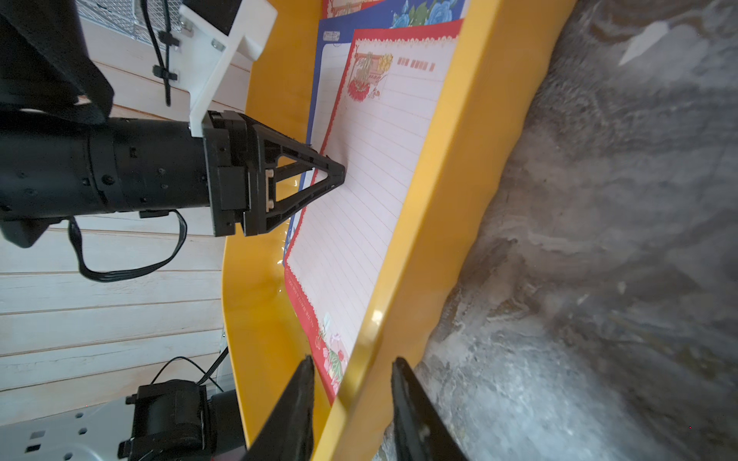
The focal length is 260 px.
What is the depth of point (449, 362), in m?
0.138
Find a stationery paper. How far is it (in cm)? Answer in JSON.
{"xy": [398, 63], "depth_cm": 16.5}
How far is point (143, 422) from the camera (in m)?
0.252
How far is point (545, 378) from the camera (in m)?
0.103
